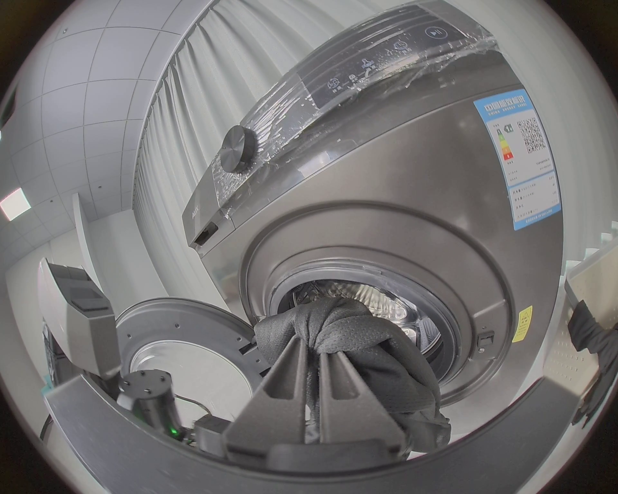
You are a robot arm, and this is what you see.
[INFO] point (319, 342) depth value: 76 mm
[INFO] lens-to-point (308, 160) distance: 153 mm
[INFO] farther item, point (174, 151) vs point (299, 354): Point (174, 151)
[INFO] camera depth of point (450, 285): 140 mm
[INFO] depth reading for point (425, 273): 151 mm
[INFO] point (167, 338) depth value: 249 mm
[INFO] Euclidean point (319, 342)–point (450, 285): 155 mm
